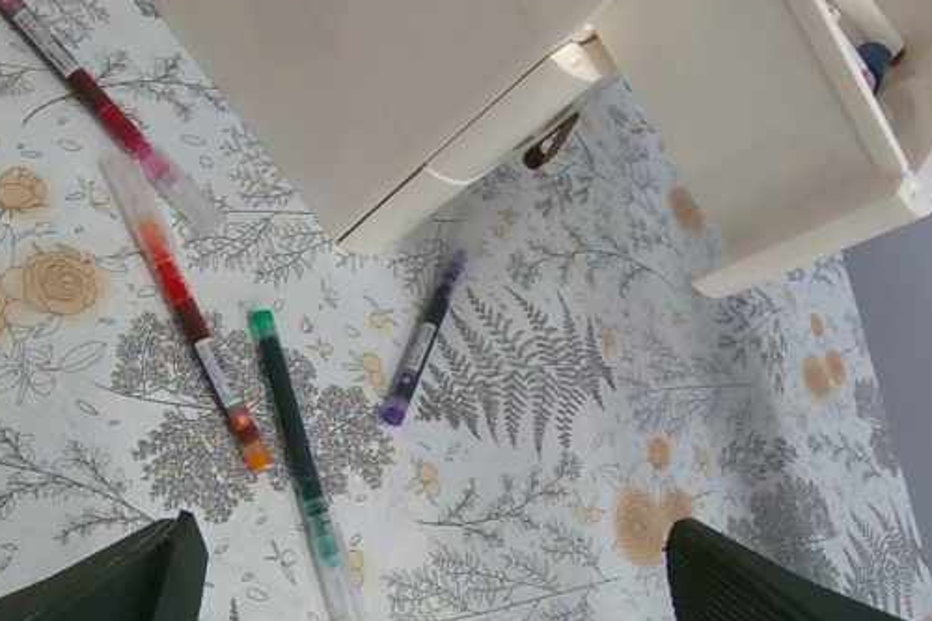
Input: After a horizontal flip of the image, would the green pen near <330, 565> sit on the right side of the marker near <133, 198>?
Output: No
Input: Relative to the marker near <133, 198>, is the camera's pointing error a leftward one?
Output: No
